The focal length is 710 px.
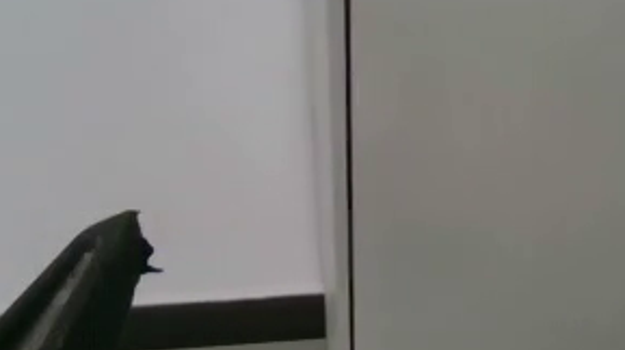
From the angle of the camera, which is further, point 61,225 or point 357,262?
point 61,225

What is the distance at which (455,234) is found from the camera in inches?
16.99

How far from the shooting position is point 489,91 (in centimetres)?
38.3

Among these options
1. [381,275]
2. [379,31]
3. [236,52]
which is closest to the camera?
[379,31]

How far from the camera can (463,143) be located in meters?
0.399

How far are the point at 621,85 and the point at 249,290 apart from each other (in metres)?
0.468

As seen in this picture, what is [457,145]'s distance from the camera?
1.309 feet

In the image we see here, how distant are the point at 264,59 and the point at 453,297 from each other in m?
0.280

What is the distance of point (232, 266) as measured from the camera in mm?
736

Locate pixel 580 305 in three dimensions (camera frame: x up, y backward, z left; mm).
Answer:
(-91, -474, -185)

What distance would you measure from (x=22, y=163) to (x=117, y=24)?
162 mm

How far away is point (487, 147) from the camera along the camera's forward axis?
401 mm

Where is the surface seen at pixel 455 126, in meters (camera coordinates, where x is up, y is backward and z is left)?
(0.026, -0.392, -0.078)

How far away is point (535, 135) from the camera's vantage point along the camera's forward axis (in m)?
0.399

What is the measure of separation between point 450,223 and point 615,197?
0.340 ft

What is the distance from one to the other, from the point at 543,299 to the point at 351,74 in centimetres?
21.5

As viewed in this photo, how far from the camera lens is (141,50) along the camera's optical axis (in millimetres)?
621

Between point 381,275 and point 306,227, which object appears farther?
point 306,227

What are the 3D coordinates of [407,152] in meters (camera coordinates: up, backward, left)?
(0.012, -0.397, -0.052)

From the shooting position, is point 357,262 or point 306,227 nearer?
point 357,262

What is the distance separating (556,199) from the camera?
0.424m

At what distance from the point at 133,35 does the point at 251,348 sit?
35.4 centimetres

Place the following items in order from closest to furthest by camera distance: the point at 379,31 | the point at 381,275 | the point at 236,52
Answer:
the point at 379,31 < the point at 381,275 < the point at 236,52
